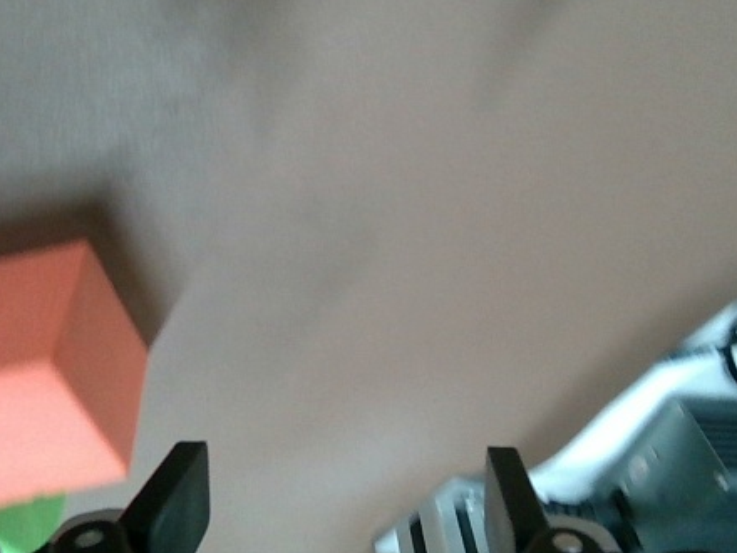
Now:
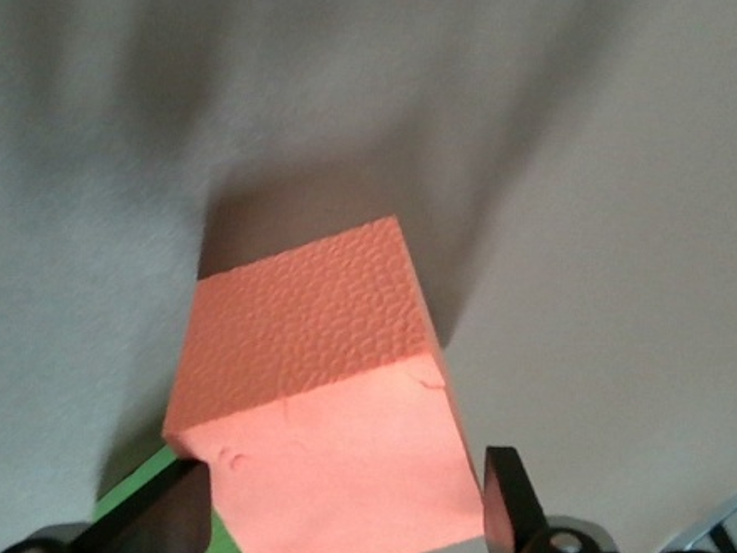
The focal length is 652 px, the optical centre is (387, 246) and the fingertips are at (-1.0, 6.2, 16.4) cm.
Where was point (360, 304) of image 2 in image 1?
[26, 314]
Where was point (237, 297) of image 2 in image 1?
out of view
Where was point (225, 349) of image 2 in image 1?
out of view
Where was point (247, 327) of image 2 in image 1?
out of view
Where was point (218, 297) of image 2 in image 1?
out of view
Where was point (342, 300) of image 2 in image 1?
[17, 309]
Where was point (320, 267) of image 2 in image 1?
[17, 278]
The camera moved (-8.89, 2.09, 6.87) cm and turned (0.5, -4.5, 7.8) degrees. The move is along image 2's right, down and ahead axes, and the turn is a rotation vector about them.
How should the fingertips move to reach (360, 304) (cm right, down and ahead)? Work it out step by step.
Same point in image 1: (26, 314)
Lens distortion: small
With the camera's turn undone = (26, 314) rotated by (-0.5, 4.5, -7.8) degrees = (102, 360)
Shift in x = 102 - 360 = -258 px
Pixels from centre = 102 - 387 = -285 px
Depth = (focal length × move right - pixels from centre × move ahead) / shift = (652 × (-8.89) - (-285) × 6.87) / (-258) = (-5796.28 - (-1957.95)) / (-258) = -3838.33 / (-258) = 14.9 cm
Right of the camera = (x - centre x) × depth / focal length = (360 - 387) × 14.9 / 652 = -0.6 cm
Down from the camera = (y - centre y) × depth / focal length = (304 - 246) × 14.9 / 652 = 1.3 cm
From the fingertips = (right, down, depth) - fingertips = (-0.6, 1.3, 14.9) - (-1.0, 6.2, 16.4) = (0.4, -4.9, -1.5) cm
Between the fingers? no
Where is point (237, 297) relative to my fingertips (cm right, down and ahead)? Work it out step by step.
Same point in image 1: out of view, so can't triangulate
Depth ≈ 16.8 cm
Right of the camera = (x - centre x) × depth / focal length = (237 - 387) × 16.8 / 652 = -3.9 cm
Down from the camera = (y - centre y) × depth / focal length = (297 - 246) × 16.8 / 652 = 1.3 cm
From the fingertips = (right, down, depth) - fingertips = (-3.9, 1.3, 16.8) - (-1.0, 6.2, 16.4) = (-2.9, -4.9, 0.4) cm
Between the fingers? no
